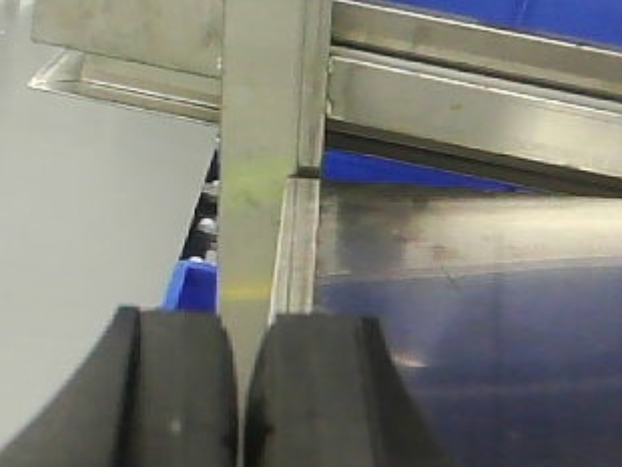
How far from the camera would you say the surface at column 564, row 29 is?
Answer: 714 mm
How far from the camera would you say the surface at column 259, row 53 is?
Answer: 587 mm
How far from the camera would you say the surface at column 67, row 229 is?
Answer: 2161 mm
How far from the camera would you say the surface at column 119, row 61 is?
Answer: 639 mm
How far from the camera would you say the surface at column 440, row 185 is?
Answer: 627 mm
